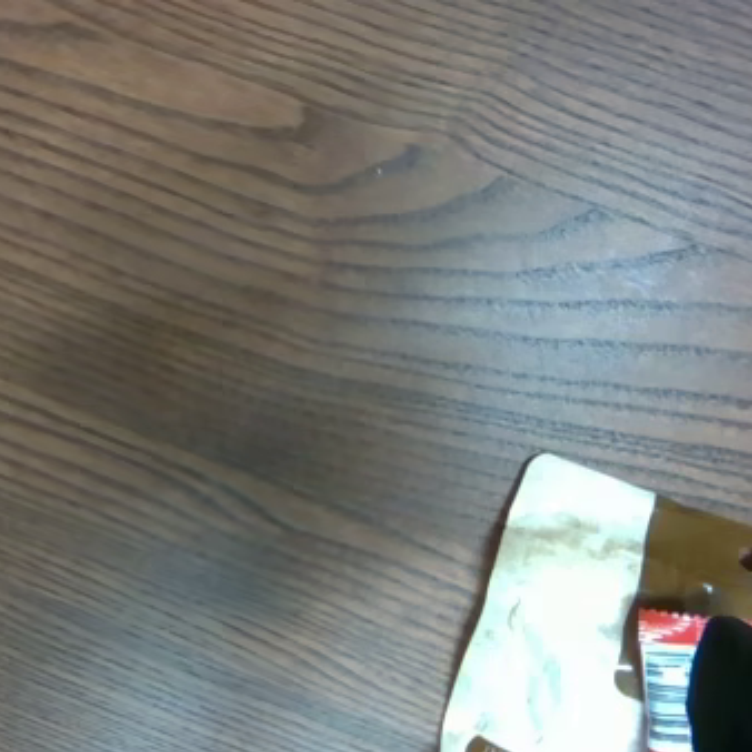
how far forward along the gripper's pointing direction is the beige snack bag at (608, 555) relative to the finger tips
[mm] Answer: 124 millimetres or so.
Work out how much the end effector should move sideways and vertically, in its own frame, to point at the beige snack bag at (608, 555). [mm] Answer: You'd move 104 millimetres to the right and 80 millimetres down.
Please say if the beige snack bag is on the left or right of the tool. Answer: Right, judging by the image.
